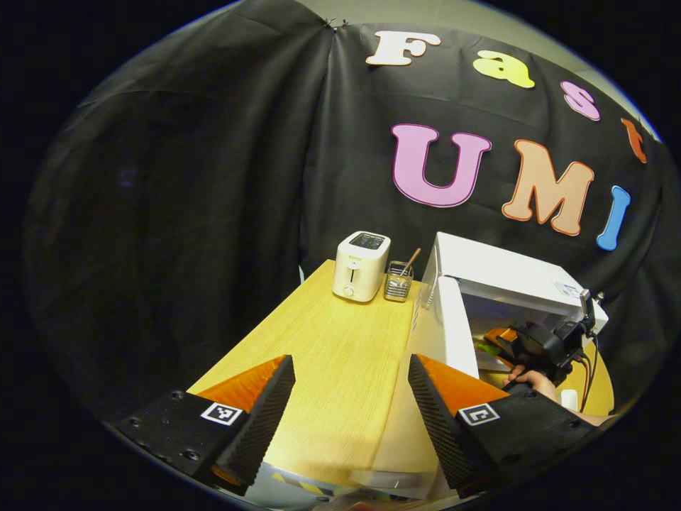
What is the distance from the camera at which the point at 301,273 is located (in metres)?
0.957

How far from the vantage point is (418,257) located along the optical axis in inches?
29.97

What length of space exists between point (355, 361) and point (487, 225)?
2.031ft

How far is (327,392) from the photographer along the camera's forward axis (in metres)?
0.337

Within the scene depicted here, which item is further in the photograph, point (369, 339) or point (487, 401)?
point (369, 339)

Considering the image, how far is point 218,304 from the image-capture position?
59.7 centimetres

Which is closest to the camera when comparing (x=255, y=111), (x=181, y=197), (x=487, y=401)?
(x=487, y=401)

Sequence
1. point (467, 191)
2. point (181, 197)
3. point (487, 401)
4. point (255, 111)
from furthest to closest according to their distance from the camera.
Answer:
point (467, 191), point (255, 111), point (181, 197), point (487, 401)

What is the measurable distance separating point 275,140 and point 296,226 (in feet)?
1.226

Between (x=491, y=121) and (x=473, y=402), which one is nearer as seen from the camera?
(x=473, y=402)

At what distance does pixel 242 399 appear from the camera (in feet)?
0.253

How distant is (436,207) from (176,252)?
30.68 inches

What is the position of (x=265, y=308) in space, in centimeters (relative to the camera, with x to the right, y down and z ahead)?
(-28.9, 22.8, 81.6)

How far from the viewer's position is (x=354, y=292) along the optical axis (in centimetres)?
60.0

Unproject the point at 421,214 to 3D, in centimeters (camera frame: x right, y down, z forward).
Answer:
(27.3, -16.0, 72.8)

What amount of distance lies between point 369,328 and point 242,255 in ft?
1.455

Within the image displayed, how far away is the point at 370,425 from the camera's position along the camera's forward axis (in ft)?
0.890

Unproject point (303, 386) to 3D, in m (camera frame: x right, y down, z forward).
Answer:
(-0.070, 0.267, 0.343)

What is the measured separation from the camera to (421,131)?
61.6cm

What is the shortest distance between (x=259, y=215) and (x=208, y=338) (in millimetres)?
473

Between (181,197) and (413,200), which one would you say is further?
(413,200)

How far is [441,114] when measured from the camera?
563 millimetres

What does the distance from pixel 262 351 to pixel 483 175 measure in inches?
32.05
